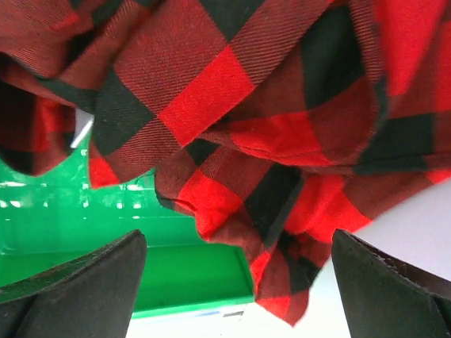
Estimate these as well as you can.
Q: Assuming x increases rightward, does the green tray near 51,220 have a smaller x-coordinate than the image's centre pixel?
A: yes
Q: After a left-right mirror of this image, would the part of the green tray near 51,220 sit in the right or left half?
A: right
